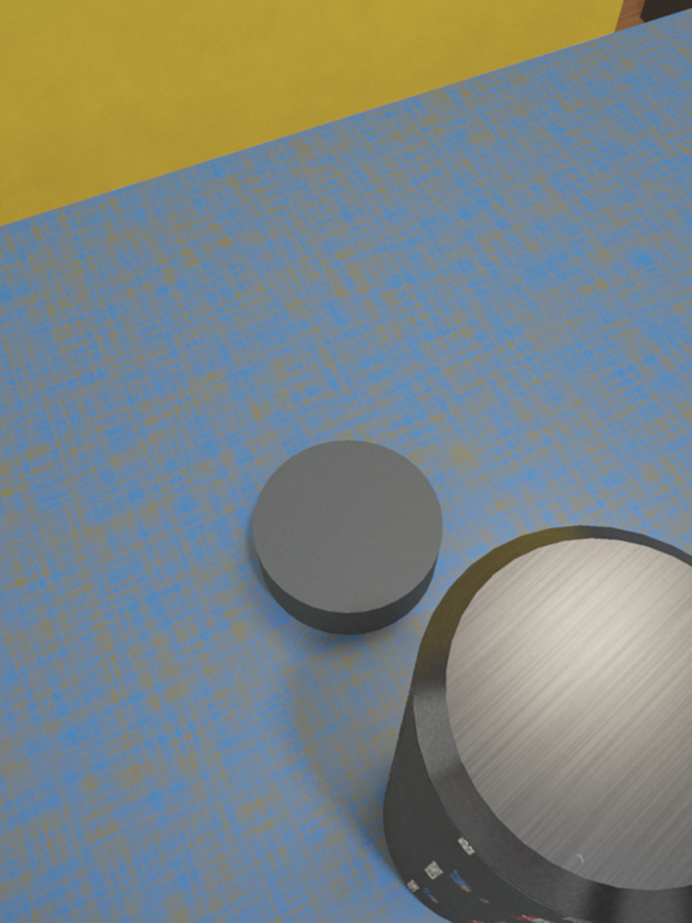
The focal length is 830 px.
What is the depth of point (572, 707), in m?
0.108
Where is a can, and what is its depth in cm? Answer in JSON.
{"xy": [551, 736], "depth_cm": 10.6}
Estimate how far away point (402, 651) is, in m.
0.248
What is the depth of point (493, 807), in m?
0.102
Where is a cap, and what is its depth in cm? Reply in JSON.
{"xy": [348, 536], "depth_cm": 24.4}
